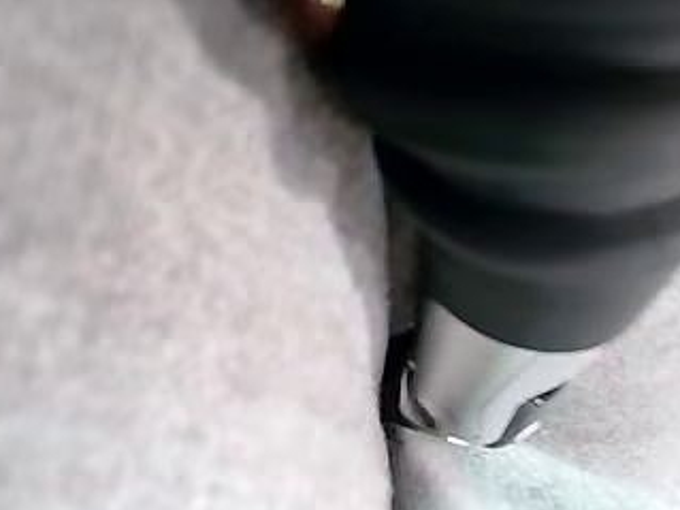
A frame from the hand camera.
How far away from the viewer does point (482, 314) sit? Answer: Roughly 0.079 m.
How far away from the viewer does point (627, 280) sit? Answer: Roughly 0.081 m.
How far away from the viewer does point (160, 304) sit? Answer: Roughly 0.063 m.
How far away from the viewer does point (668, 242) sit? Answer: Roughly 0.078 m.
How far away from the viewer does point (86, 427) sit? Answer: Roughly 0.056 m.
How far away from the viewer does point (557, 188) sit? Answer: Roughly 0.070 m.
